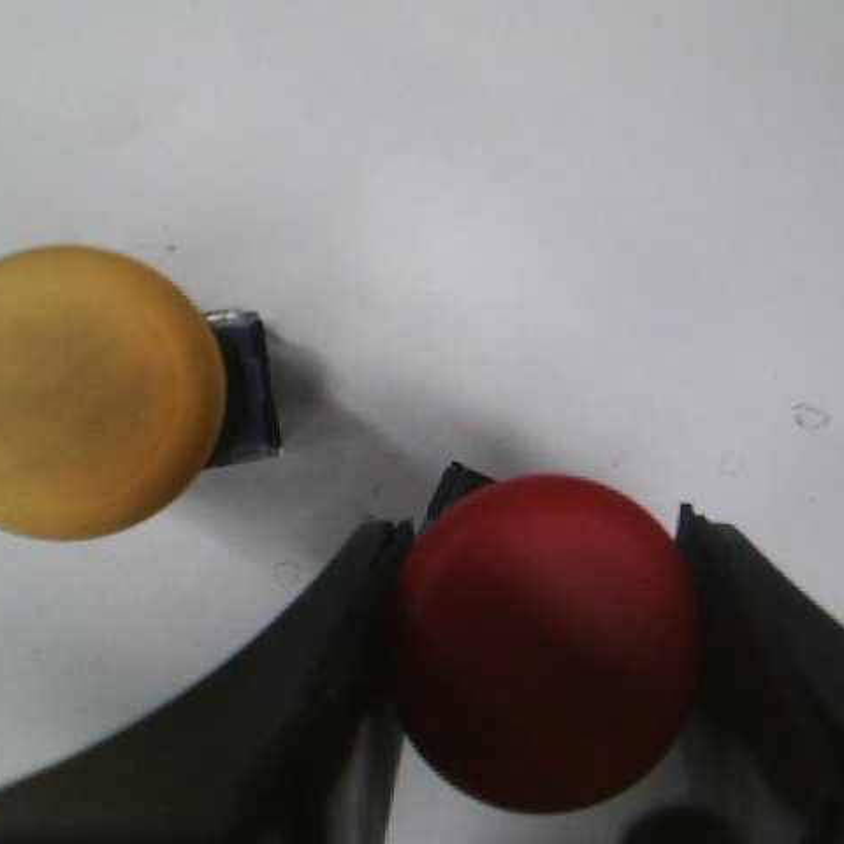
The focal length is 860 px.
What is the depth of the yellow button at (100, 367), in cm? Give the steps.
Actual size ≈ 3.8 cm
Opposite edges: (100, 250), (100, 535)
Apparent size = 535 − 250 = 285 px
Distance = focal length × actual size ÷ apparent size = 860 × 3.8 ÷ 285 = 11.5 cm
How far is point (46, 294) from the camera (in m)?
0.112
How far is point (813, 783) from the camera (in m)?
0.075
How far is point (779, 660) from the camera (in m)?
0.085
